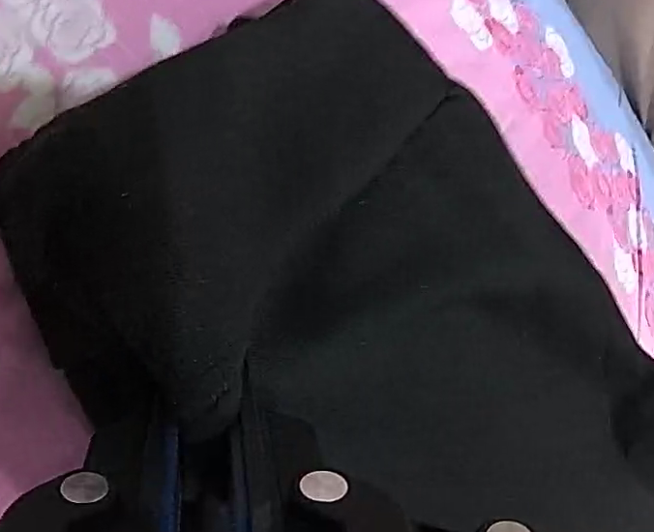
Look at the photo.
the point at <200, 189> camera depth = 12.5 cm.
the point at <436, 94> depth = 18.9 cm.
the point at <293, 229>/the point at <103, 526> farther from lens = The point at <293, 229>.
